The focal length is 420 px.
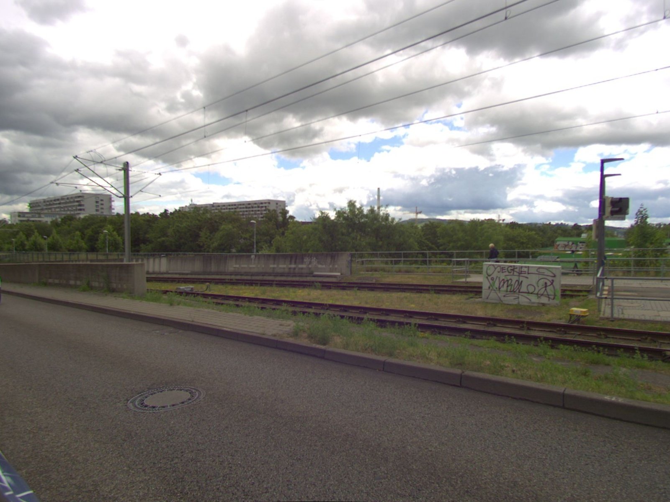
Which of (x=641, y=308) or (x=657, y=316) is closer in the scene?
(x=657, y=316)

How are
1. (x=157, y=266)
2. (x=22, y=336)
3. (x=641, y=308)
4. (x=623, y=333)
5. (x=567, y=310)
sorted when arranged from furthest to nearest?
1. (x=157, y=266)
2. (x=567, y=310)
3. (x=641, y=308)
4. (x=623, y=333)
5. (x=22, y=336)

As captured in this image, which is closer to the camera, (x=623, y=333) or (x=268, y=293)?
(x=623, y=333)

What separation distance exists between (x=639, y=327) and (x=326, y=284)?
14248mm

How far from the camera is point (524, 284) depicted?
13.2m

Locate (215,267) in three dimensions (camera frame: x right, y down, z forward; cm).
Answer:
(-854, 119, 2955)

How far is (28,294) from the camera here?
16226mm

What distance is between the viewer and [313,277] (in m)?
23.6

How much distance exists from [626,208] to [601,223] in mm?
726

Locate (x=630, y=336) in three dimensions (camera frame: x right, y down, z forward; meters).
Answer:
(5.91, 1.67, 8.55)

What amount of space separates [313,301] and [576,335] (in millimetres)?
8730

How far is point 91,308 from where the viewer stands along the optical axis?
11499 mm

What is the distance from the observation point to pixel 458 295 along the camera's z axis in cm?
1583

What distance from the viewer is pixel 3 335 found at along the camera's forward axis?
809cm

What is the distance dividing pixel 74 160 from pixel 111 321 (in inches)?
722

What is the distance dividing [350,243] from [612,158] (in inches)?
828

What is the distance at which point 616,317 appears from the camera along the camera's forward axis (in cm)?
983

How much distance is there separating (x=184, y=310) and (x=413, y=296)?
9.00 metres

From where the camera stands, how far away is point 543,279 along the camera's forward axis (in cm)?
1293

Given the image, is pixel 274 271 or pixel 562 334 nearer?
pixel 562 334

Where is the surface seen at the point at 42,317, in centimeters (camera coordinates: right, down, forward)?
(-760, 168, 1061)

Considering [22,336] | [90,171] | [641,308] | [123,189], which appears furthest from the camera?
[123,189]

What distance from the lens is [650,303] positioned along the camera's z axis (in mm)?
11403
